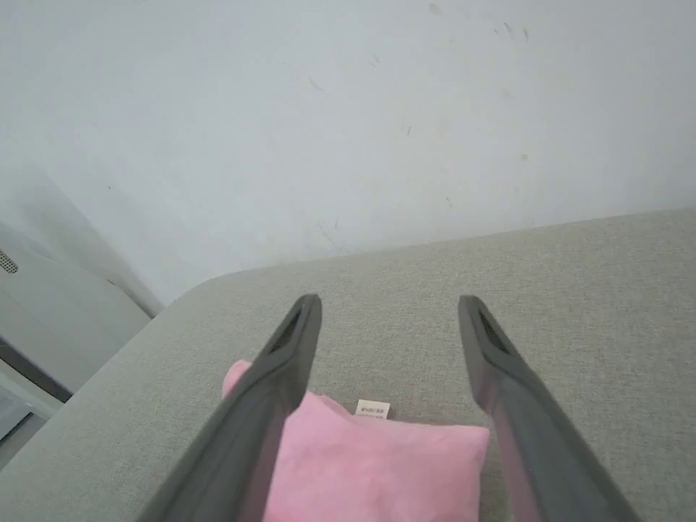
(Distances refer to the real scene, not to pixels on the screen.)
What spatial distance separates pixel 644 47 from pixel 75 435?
790mm

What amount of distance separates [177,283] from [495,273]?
96.4cm

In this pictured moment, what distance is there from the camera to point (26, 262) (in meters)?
0.945

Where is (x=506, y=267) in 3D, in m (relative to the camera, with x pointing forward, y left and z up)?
(0.345, -0.159, -0.007)

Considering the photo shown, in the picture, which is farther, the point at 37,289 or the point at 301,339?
the point at 37,289

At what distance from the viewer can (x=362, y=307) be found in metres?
0.388

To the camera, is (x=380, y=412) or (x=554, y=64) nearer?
(x=380, y=412)

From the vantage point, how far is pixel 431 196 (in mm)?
576

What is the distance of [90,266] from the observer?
122.7cm

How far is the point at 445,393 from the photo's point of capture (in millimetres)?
252

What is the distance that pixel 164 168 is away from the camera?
0.796 meters

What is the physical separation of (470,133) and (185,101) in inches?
19.88

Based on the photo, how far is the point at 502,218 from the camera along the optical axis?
546 mm

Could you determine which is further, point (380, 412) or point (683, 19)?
point (683, 19)

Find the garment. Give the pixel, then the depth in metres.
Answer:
(372,472), 0.181 metres

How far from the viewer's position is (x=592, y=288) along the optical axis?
0.274m

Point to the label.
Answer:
(372,409)

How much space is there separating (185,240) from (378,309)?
71.4cm

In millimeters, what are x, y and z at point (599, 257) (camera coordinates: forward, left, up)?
(303, -230, 3)
